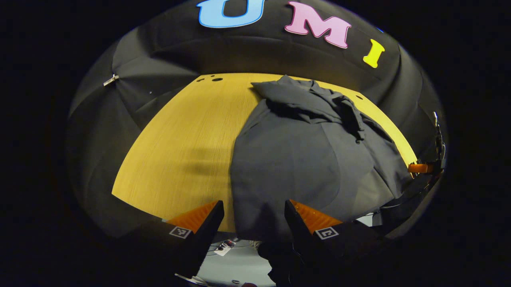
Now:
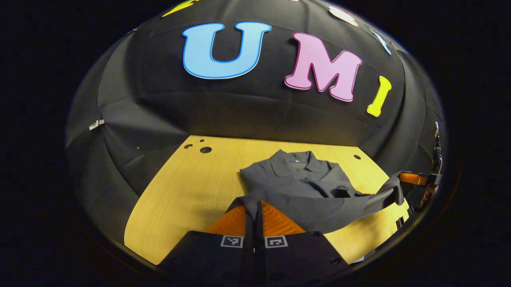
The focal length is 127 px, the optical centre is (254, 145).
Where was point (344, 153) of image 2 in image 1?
[346, 91]
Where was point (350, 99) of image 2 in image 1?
[345, 47]
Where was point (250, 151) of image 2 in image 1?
[258, 80]
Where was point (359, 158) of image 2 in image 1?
[361, 98]
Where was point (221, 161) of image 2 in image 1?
[231, 86]
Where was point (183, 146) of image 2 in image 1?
[195, 81]
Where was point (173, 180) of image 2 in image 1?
[189, 99]
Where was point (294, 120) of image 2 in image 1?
[296, 57]
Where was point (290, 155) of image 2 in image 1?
[295, 81]
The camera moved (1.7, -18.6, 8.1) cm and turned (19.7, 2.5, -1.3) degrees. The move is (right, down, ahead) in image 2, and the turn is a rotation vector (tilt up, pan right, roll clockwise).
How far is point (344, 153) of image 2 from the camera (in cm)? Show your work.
Same point in image 1: (346, 91)
Lens distortion: too large to triangulate
Depth by eye ~ 61.3 cm
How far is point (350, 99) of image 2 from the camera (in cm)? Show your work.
Same point in image 1: (345, 47)
Lens distortion: too large to triangulate
Depth by eye ~ 43.6 cm
